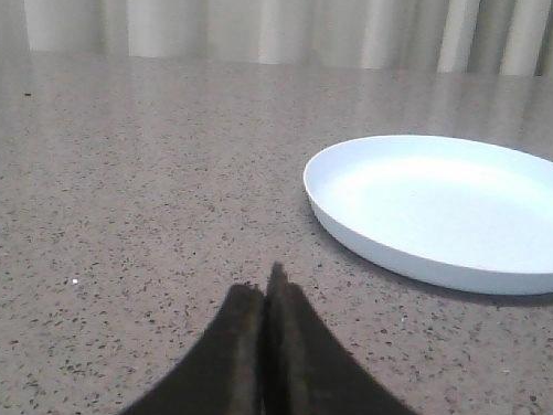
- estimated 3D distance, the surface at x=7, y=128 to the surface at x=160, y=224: 218mm
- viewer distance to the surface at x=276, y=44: 712mm
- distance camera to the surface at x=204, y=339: 93mm
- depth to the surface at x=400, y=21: 705mm
